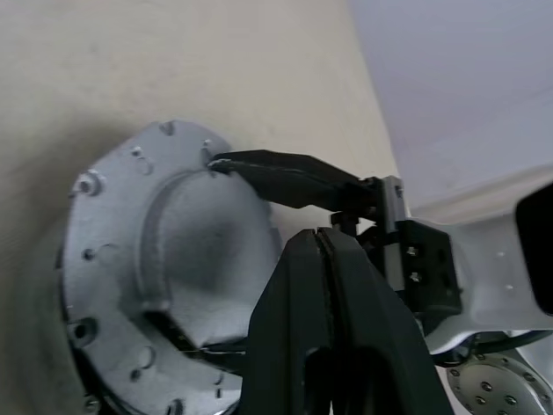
A string stretched from the lid at pixel x=163, y=250 to the spot at pixel x=33, y=213 would measure 5.1 centimetres.
Relative to the camera, the lid at pixel x=163, y=250 sits at a depth of 9.5 centimetres.
The spot at pixel x=207, y=147 has a depth from the camera of 12.8 centimetres.
The actual distance between the spot at pixel x=182, y=167 and the spot at pixel x=529, y=273 is close to 13.1 centimetres.
From the spot at pixel x=199, y=140 to the spot at pixel x=108, y=101 it is 5.3 centimetres.
Seen from the camera, the spot at pixel x=108, y=101 lies further off than the spot at pixel x=197, y=373 by about 4.5 centimetres.
